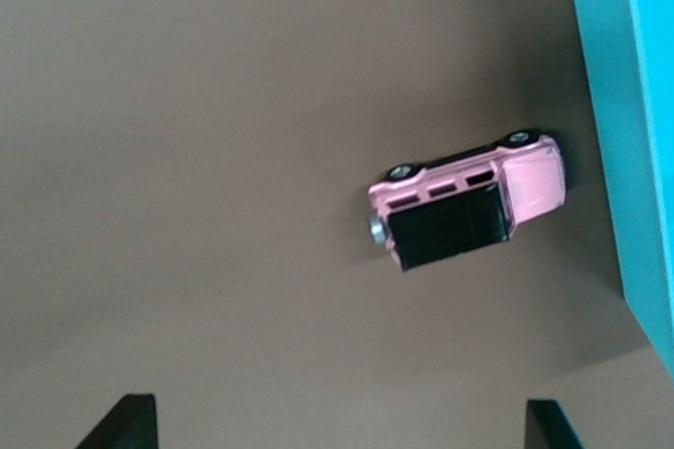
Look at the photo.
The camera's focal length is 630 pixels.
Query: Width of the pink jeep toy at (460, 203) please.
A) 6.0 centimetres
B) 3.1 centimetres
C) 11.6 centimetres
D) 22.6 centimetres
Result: A)
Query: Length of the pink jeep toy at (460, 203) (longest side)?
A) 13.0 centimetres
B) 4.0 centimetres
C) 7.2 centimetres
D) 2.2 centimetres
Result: A)
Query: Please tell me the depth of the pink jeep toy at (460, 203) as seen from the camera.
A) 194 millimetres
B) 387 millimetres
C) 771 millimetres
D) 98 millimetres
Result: B)
